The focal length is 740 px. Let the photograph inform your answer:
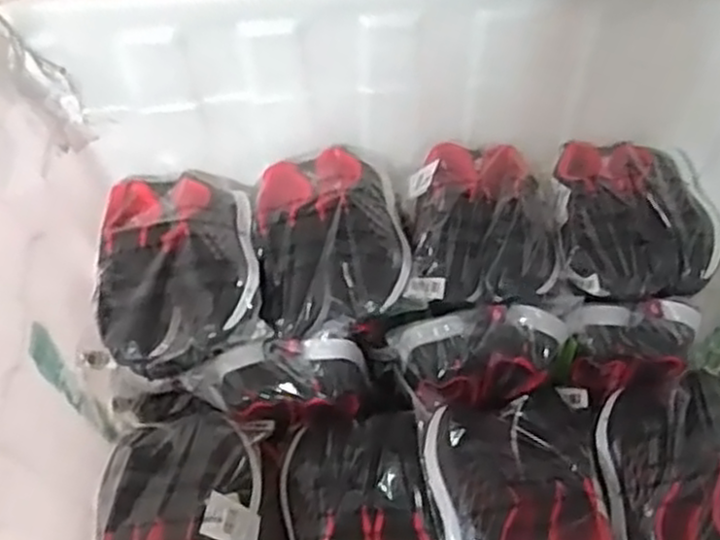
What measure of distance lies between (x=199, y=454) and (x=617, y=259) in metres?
0.580

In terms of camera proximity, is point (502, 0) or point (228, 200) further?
point (228, 200)

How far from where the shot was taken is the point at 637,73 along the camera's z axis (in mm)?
984

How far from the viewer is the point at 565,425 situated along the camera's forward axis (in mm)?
936

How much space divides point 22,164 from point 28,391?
26.3cm

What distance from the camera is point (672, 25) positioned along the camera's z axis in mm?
922

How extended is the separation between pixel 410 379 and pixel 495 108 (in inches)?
15.57

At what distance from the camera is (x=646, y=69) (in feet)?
3.204

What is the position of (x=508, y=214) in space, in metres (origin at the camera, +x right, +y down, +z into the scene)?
(0.196, -0.071, 0.961)

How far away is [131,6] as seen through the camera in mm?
919

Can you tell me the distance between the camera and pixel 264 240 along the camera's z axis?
1.001m

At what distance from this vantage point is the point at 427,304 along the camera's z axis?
0.926 metres

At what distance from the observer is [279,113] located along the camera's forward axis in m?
1.017

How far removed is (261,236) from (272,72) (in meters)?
0.208

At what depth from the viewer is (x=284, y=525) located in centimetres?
88.7

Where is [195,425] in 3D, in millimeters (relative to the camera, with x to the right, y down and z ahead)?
(-199, 193, 917)

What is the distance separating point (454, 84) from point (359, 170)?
17.0 centimetres

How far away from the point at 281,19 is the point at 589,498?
0.671 meters

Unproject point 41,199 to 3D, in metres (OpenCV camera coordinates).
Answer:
(-0.370, -0.079, 0.917)

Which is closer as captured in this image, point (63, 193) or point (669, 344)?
point (669, 344)

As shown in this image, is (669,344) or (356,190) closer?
(669,344)
